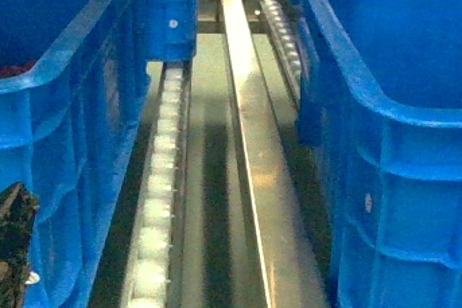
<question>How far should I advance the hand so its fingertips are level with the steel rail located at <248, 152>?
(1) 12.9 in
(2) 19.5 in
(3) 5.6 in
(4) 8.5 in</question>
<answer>1</answer>
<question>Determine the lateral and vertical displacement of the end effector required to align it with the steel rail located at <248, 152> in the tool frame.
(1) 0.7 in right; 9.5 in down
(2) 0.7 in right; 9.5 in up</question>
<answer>1</answer>
